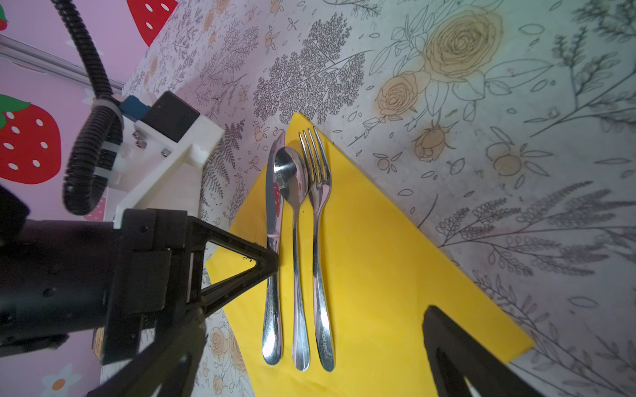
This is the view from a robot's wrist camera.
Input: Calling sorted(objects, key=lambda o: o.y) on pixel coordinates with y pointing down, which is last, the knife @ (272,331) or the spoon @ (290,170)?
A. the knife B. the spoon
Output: A.
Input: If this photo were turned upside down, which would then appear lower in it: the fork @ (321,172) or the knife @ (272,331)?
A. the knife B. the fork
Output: B.
